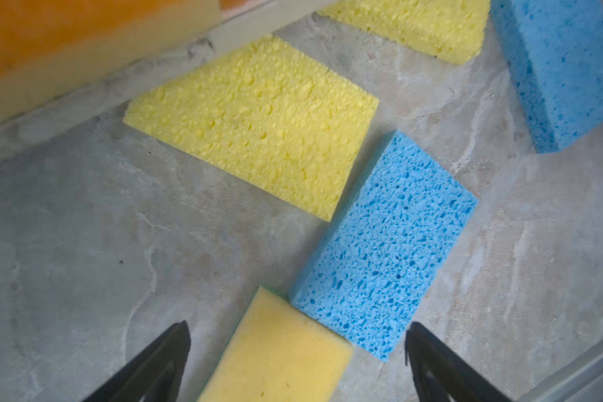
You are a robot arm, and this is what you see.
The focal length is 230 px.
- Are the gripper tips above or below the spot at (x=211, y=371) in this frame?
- above
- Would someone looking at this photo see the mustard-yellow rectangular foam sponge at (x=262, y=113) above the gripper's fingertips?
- yes
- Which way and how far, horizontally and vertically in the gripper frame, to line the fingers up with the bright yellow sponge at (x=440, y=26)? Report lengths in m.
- right by 0.090 m, up by 0.117 m
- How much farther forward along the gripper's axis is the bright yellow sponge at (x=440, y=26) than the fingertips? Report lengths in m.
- about 0.111 m
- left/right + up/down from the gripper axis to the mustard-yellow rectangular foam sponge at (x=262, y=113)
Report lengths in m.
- left by 0.019 m, up by 0.073 m
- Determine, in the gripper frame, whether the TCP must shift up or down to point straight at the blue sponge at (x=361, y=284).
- down
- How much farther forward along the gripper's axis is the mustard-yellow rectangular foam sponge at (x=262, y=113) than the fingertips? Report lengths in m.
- about 0.071 m
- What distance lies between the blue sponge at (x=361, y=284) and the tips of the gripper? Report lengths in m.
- about 0.066 m
